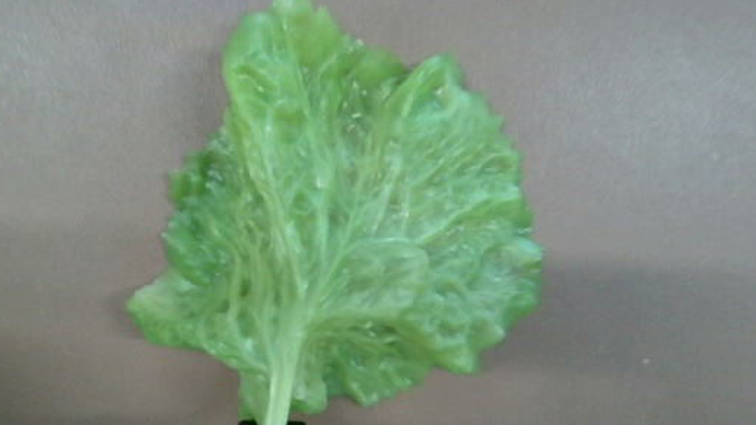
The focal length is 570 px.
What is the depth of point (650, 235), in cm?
17.0
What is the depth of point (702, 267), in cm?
17.1
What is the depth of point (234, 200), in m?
0.148
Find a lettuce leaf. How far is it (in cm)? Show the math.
Location: (352, 250)
Edge pixels: (189, 347), (472, 92)
Size in pixels = sqrt((472 - 189)^2 + (347 - 92)^2) = 381 px
True size ≈ 10.2 cm
Distance from the camera = focal length * true size / size in pixels = 570 * 10.2 / 381 = 15.3 cm
